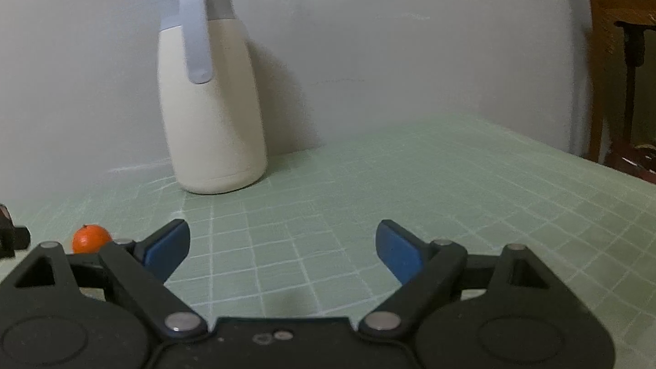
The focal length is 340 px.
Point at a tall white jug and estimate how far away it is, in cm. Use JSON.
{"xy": [202, 47], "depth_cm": 32.0}
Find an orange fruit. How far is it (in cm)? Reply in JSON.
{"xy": [91, 236], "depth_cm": 26.0}
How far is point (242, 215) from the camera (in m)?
0.346
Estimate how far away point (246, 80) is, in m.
0.399
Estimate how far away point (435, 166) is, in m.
0.398
